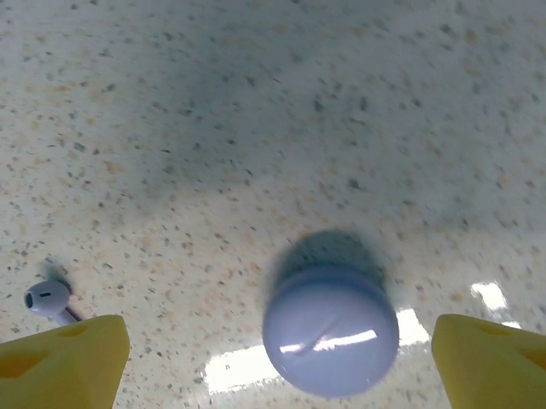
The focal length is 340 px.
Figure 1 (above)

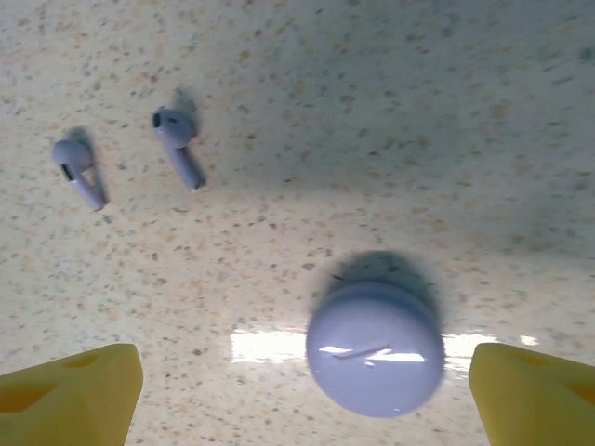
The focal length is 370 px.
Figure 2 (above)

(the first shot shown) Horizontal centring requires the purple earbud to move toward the right.
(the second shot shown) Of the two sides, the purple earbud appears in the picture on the left.
